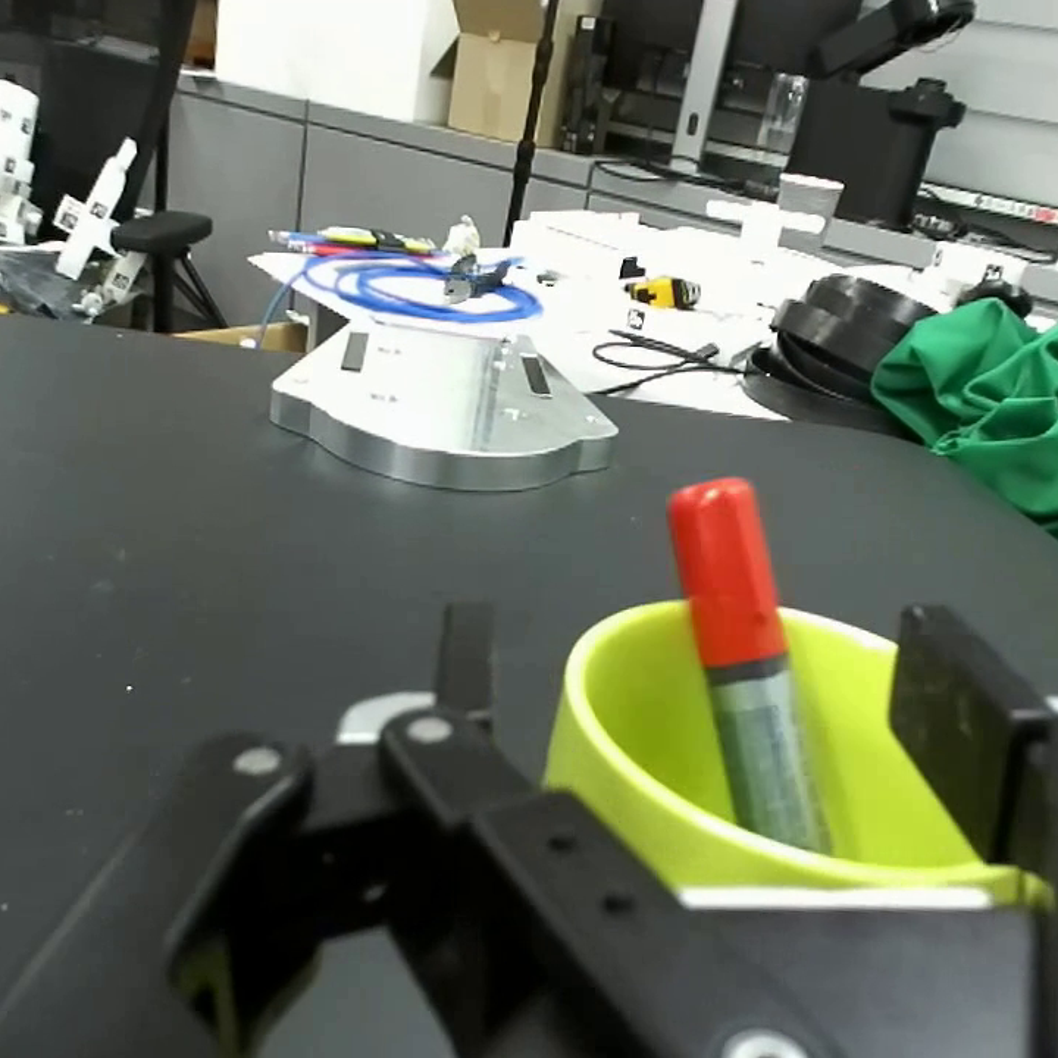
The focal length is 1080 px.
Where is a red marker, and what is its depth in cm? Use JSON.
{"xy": [719, 545], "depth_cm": 20.5}
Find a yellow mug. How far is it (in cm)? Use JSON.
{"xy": [667, 810], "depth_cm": 16.2}
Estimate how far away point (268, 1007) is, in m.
0.117
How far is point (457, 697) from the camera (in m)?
0.132
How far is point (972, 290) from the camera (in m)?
1.140
